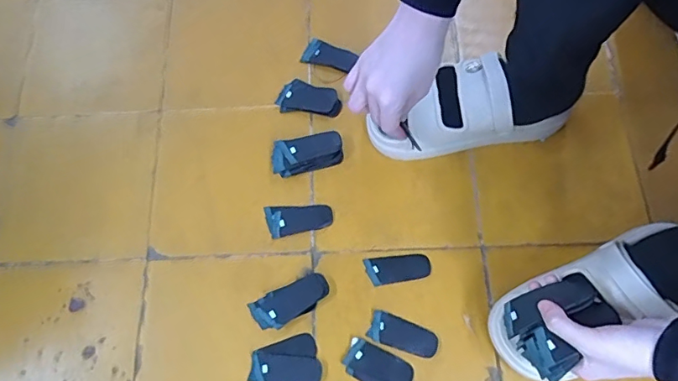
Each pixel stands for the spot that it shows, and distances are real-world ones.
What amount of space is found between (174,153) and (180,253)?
5.09 inches

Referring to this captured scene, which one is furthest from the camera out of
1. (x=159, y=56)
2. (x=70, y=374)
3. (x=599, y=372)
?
(x=159, y=56)

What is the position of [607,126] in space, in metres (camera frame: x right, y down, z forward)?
(0.339, -0.081, 0.622)

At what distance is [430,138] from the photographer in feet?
1.925

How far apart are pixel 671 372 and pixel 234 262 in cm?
43.7

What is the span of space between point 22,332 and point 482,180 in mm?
571

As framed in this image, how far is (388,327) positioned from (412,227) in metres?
0.121

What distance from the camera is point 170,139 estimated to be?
0.638 m

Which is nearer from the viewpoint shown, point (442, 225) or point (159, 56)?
point (442, 225)

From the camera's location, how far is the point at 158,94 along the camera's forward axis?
666 mm

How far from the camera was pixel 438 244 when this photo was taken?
58.5 cm

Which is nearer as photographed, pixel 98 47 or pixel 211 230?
pixel 211 230

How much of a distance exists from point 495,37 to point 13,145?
25.80 inches

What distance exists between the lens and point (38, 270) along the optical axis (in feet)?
1.936

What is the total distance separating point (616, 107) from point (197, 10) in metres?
0.582

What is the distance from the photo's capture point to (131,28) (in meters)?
0.705

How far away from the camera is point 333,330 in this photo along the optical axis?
0.555 metres

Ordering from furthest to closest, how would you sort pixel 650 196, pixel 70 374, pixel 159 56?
pixel 159 56 → pixel 650 196 → pixel 70 374

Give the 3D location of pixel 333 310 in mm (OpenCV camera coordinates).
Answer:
(-6, 137, 561)

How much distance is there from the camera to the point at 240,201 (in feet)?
2.007

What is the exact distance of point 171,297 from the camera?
1.887 feet

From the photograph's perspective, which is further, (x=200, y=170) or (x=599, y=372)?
(x=200, y=170)

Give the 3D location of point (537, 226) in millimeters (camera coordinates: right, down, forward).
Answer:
(235, 42, 587)
